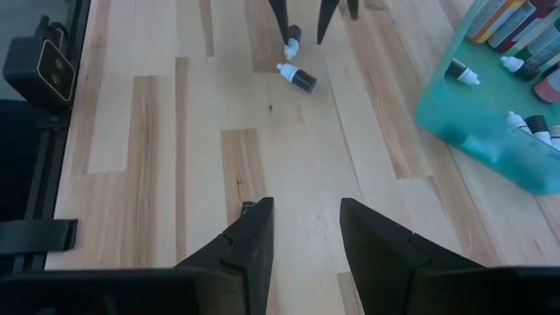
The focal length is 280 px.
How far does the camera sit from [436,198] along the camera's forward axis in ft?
0.967

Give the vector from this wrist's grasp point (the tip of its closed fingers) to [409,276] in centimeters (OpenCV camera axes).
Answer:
(1.7, 0.6, -5.0)

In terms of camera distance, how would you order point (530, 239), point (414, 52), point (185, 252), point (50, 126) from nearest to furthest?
point (185, 252)
point (50, 126)
point (530, 239)
point (414, 52)

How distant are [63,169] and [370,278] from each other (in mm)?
282

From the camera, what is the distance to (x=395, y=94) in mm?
349

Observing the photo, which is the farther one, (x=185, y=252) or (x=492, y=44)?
(x=492, y=44)

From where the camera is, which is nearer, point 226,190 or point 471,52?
point 226,190

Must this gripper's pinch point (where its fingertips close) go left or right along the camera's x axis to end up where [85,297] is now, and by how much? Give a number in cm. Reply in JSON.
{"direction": "left", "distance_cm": 3.5}

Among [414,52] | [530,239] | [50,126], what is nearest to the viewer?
[50,126]

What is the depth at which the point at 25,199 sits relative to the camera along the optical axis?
238 millimetres

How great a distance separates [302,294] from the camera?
9.36 inches

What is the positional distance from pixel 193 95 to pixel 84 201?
14.4 cm

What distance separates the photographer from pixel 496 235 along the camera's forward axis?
0.940 feet

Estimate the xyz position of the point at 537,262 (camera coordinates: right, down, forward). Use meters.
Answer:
(0.255, 0.102, 0.280)

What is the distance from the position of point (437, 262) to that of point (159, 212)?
0.237 meters

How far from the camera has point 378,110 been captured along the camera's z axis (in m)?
0.334

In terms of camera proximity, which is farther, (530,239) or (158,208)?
(530,239)

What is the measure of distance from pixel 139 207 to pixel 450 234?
29.5cm

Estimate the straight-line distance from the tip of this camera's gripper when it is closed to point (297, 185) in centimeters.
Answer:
17.0

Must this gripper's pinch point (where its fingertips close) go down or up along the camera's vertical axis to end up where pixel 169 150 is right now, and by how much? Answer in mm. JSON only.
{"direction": "up", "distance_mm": 28}

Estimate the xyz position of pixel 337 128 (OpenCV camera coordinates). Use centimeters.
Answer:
(6.2, -3.5, 31.5)

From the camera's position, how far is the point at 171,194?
0.845ft

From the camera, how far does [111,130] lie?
0.275 meters

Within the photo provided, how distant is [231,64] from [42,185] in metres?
0.219

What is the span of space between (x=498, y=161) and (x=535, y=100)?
0.154 m

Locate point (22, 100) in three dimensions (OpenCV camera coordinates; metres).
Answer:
(-0.250, -0.058, 0.273)

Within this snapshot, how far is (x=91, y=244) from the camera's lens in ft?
0.757
